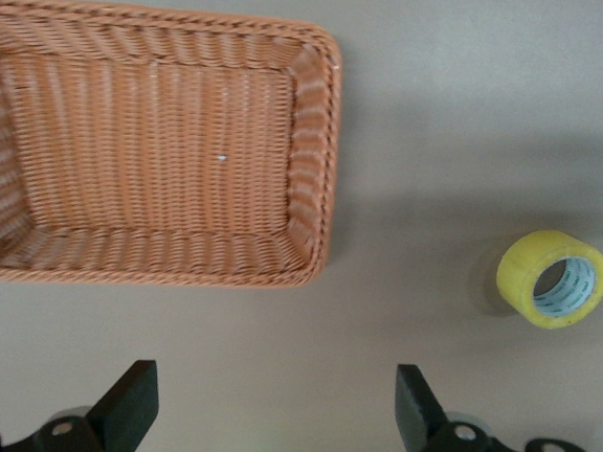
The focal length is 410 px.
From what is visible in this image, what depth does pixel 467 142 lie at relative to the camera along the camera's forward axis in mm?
449

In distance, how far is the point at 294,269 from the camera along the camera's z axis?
418 mm

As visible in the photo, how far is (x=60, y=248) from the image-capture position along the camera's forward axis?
41.4 centimetres

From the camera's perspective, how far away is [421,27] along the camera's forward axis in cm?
40.5

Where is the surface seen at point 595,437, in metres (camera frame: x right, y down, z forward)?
(0.459, 0.331, 0.623)

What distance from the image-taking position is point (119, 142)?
1.344 feet

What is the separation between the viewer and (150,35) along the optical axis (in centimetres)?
34.9

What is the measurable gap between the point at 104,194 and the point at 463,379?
20.32 inches

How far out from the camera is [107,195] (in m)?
0.426

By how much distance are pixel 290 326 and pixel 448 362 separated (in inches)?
8.92

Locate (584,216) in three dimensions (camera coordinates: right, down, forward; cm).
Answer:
(35.0, -1.2, 49.6)

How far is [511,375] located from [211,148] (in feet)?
1.665

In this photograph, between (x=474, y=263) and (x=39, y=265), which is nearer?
(x=39, y=265)

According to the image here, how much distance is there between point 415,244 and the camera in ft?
1.586

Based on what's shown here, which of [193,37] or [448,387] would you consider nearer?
[193,37]

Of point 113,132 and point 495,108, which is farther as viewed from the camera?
point 495,108

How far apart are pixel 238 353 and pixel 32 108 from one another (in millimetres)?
348

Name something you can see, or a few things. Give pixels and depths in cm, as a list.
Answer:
- tape (553, 278): 52.1 cm
- basket (320, 164): 38.1 cm
